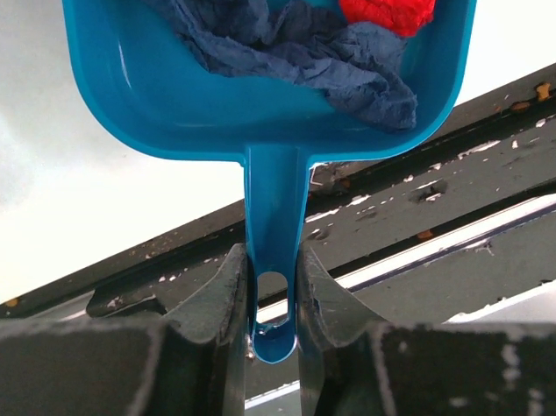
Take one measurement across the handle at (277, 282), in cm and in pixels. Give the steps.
Actual size: about 7.2 cm
Endpoints: (277, 145), (277, 362)
Size in the image = 362 - 145 = 217 px
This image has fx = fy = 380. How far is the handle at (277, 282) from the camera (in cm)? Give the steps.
Distance = focal length * actual size / size in the image = 380 * 7.2 / 217 = 12.6 cm
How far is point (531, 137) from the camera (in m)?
0.215
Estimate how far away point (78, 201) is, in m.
0.199
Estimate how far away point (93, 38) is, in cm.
10.7
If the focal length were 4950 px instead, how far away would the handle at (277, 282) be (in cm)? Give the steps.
Distance = focal length * actual size / size in the image = 4950 * 7.2 / 217 = 164.2 cm
